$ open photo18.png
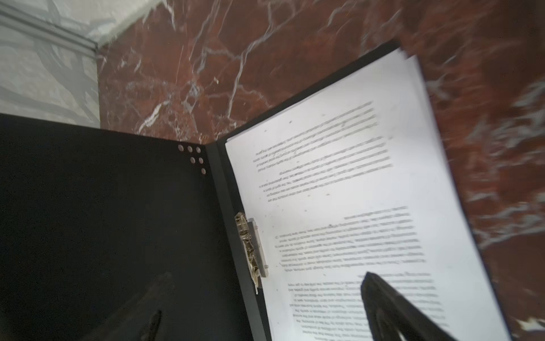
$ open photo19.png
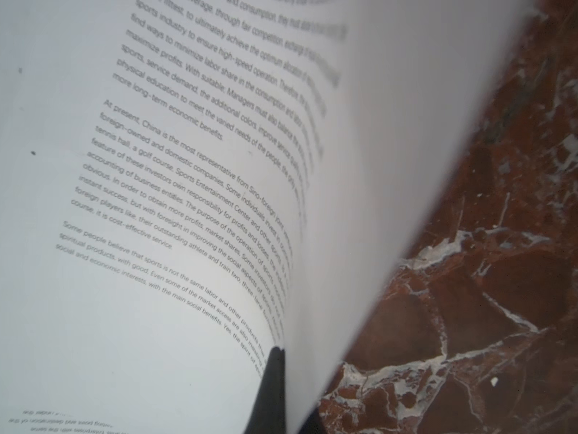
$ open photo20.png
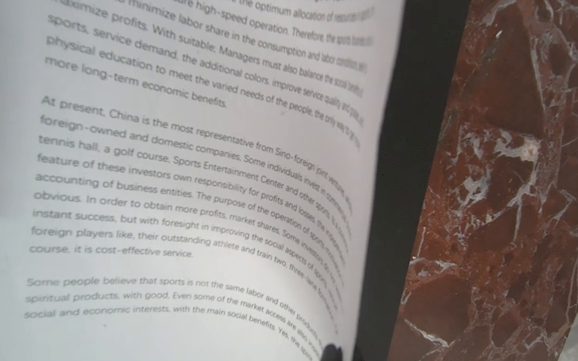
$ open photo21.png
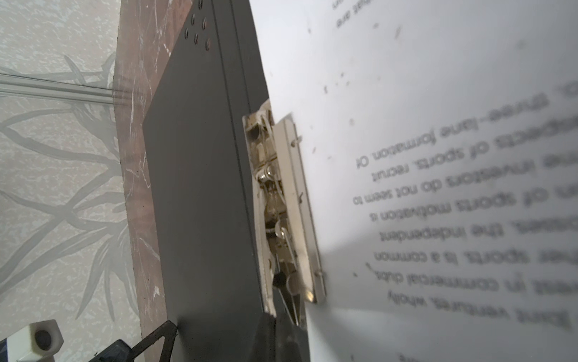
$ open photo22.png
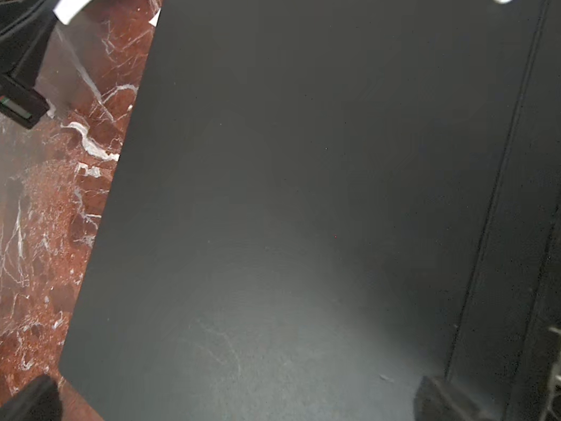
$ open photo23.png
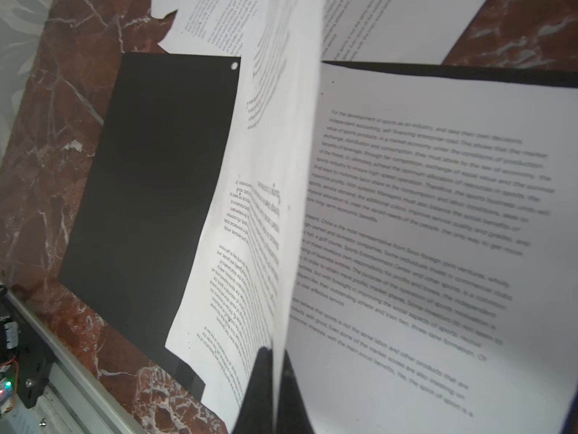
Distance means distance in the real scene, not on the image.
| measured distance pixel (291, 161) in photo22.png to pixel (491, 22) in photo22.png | 0.104 m |
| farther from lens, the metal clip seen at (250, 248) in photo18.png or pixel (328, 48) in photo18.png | the metal clip seen at (250, 248) in photo18.png |
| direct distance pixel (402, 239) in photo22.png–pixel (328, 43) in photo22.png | 0.105 m |
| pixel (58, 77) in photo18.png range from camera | 0.472 m |
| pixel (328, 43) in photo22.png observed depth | 0.197 m |
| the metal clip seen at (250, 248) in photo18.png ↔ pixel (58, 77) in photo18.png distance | 0.618 m |
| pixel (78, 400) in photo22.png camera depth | 0.246 m |
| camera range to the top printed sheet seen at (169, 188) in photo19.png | 0.129 m |
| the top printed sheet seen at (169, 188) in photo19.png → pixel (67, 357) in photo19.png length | 0.118 m |
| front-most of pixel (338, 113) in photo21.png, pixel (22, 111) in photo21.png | pixel (338, 113) in photo21.png |
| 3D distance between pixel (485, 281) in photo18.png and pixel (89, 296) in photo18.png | 0.307 m |
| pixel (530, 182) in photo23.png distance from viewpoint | 0.162 m |
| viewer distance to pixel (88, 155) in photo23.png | 0.322 m |
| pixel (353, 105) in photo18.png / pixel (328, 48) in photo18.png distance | 0.065 m |
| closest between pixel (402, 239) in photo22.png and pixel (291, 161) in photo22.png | pixel (402, 239) in photo22.png |
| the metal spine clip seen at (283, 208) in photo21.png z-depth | 0.105 m |
